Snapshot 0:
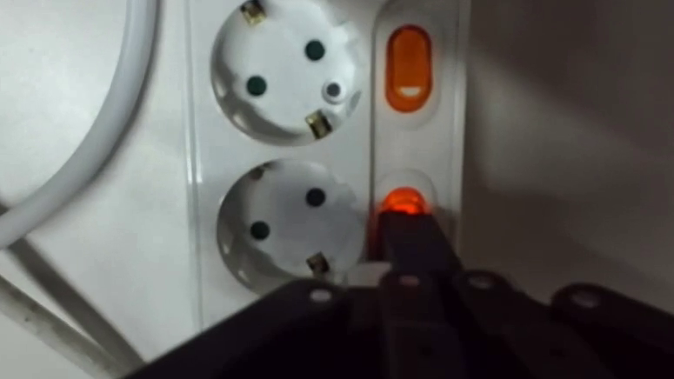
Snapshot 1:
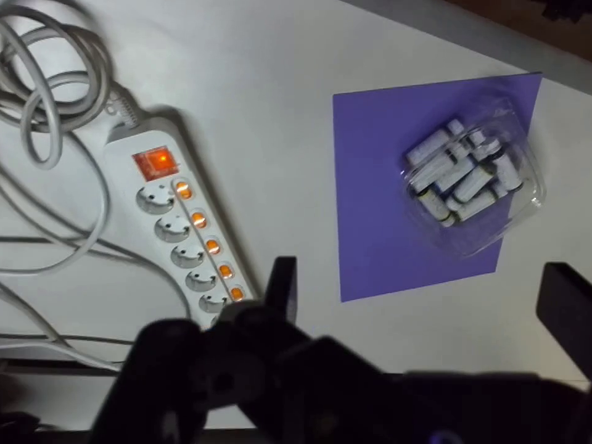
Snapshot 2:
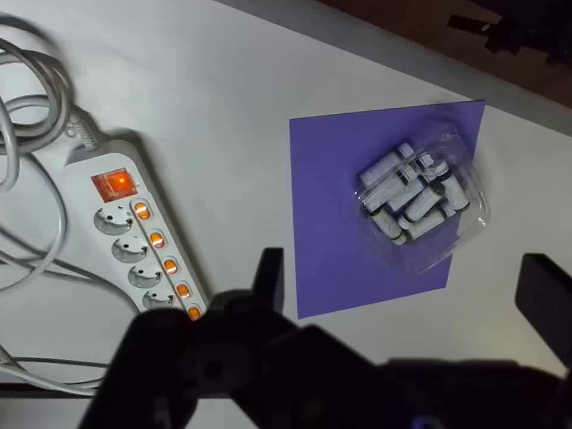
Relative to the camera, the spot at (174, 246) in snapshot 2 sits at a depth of 0.53 meters.
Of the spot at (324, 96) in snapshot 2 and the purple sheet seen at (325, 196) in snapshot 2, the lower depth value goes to the spot at (324, 96) in snapshot 2.
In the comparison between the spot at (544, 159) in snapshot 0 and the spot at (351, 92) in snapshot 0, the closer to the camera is the spot at (351, 92) in snapshot 0.
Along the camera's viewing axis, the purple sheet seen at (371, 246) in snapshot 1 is 0.64 meters out.
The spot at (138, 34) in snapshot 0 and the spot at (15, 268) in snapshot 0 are 0.08 meters apart.
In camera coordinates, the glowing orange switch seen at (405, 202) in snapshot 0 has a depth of 0.17 meters.
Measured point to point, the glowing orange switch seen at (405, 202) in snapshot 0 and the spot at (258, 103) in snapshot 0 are 0.05 meters apart.
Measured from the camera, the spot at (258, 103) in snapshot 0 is 0.17 meters away.
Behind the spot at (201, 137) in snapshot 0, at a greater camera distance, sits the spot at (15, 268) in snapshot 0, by 0.03 meters.
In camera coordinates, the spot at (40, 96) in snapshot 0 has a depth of 0.19 meters.
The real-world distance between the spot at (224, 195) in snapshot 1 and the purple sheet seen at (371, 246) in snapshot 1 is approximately 0.22 meters.
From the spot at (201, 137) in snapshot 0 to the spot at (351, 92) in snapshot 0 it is 0.04 meters.
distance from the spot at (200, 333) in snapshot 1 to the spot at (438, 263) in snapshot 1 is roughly 0.62 meters
